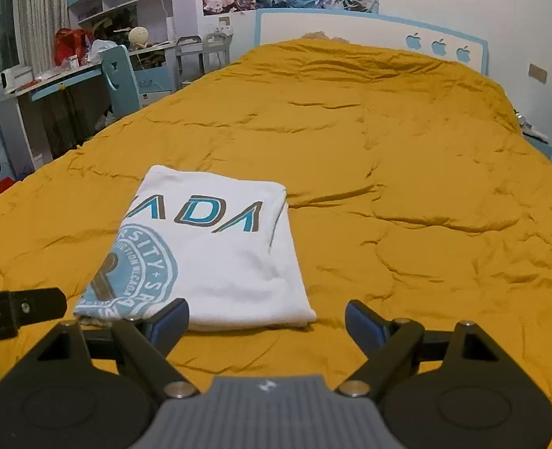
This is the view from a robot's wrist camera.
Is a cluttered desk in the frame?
yes
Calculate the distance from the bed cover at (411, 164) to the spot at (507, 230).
That's roughly 272 millimetres.
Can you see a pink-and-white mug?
no
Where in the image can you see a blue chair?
(121, 77)
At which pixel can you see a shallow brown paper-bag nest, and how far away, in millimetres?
I can't answer that: there isn't a shallow brown paper-bag nest in the photo.
